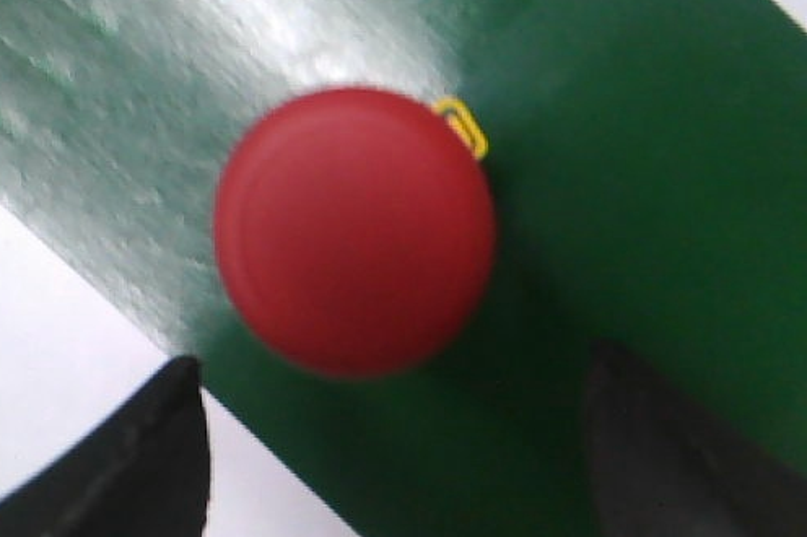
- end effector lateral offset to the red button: Left by 0.8cm
